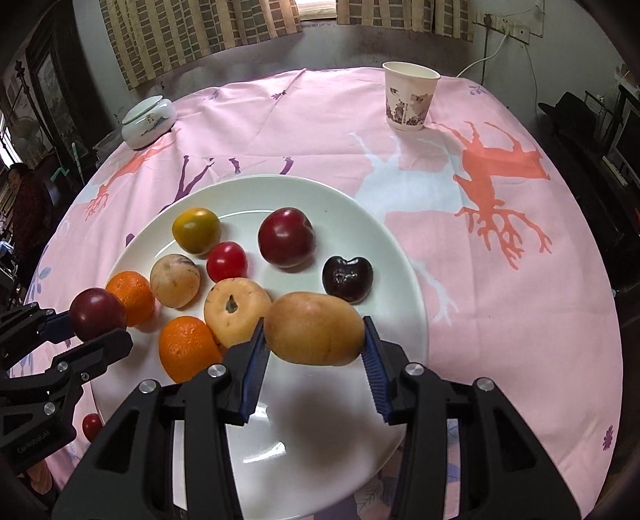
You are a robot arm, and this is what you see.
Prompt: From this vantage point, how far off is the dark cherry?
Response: 14.5 centimeters

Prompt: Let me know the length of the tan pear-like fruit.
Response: 4.2 centimeters

